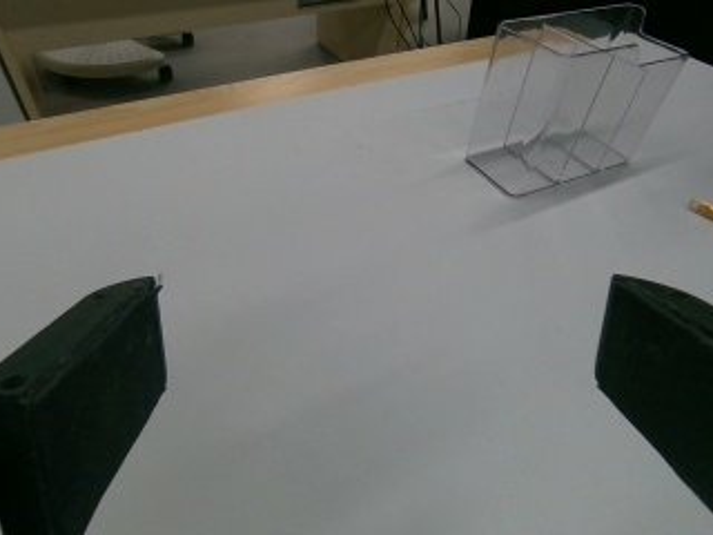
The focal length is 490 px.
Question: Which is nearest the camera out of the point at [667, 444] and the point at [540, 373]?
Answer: Looking at the point at [667, 444] and the point at [540, 373], the camera sits closer to the point at [667, 444].

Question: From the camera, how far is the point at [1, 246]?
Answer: From the lens, the point at [1, 246] is about 27.7 cm away.

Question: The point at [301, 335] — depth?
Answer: The point at [301, 335] appears at a camera distance of 24.9 cm.

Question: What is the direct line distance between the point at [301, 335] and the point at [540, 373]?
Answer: Between the point at [301, 335] and the point at [540, 373], the distance is 12.0 cm.

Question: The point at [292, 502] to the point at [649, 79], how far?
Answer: Between the point at [292, 502] and the point at [649, 79], the distance is 33.8 cm.

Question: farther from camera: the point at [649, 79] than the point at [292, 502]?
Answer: Yes

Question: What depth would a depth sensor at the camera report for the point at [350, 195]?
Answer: The distance from the camera to the point at [350, 195] is 33.8 cm.

